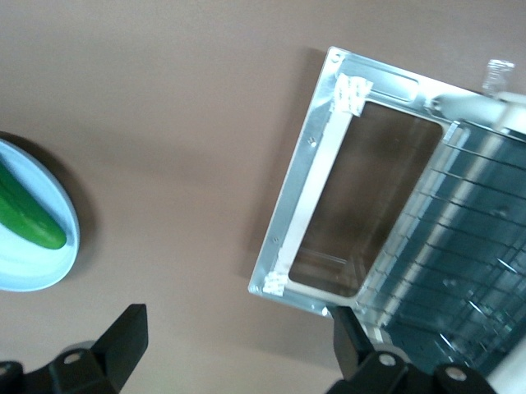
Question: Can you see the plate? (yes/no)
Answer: yes

